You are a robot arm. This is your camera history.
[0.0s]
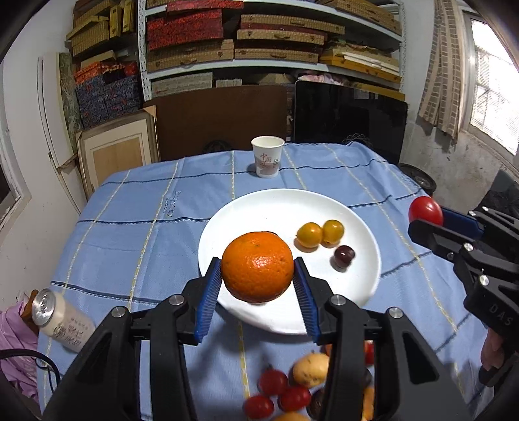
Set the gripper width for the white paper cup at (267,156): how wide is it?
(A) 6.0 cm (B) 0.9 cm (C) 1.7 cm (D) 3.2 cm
A
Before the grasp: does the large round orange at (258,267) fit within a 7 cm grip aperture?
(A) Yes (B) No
A
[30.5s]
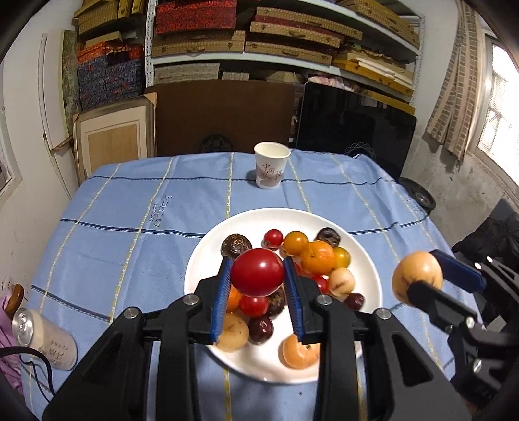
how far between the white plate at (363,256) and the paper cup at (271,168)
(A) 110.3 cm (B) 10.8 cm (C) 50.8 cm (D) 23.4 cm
D
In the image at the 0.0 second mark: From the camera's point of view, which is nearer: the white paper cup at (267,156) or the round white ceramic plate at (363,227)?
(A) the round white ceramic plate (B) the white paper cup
A
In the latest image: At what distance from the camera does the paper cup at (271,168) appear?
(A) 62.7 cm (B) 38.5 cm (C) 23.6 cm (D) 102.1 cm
B
